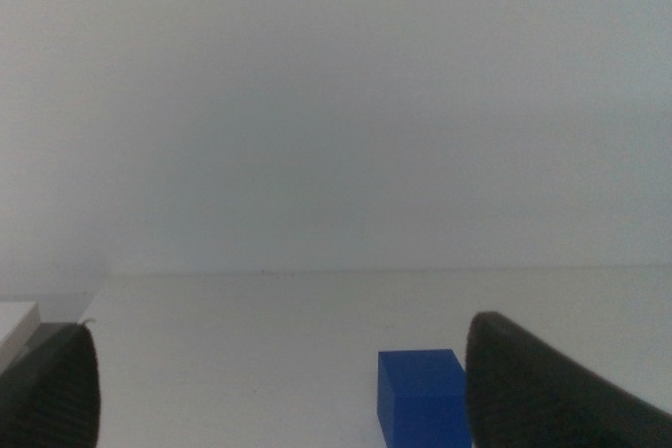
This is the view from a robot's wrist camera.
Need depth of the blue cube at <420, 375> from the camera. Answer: 38.3 cm.
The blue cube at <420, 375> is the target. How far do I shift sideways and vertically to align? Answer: Right: 9.7 cm, then down: 16.3 cm.
